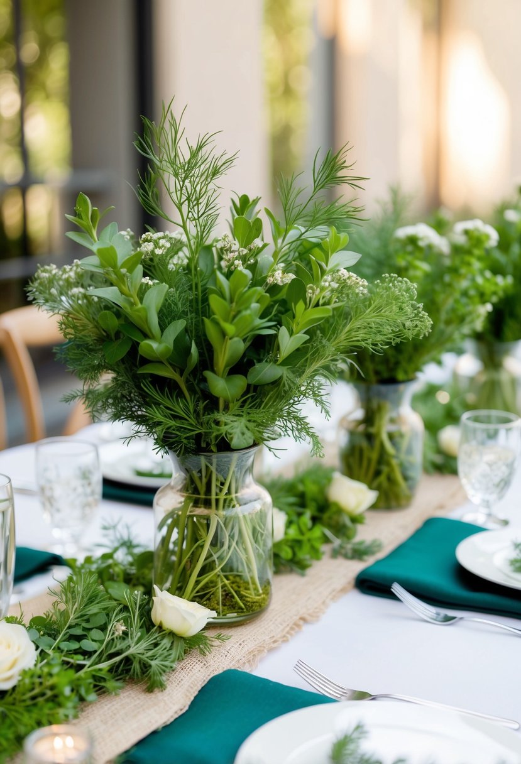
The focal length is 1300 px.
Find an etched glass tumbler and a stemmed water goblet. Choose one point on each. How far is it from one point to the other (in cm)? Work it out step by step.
Etched glass tumbler: at (68, 488), depth ≈ 133.2 cm
Stemmed water goblet: at (488, 460), depth ≈ 141.1 cm
Difference in the image plane ≈ 44.4 cm
Depth difference = 141.1 − 133.2 = 7.9 cm
Distance = √(difference in the image plane² + depth difference²) = √(44.4² + 7.9²) = 45.1 cm
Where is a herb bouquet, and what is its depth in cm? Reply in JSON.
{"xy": [217, 343], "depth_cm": 106.4}
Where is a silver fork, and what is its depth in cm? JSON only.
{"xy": [362, 695], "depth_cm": 105.5}
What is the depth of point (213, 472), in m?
1.15
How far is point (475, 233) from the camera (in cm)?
149.6
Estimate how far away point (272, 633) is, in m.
1.17
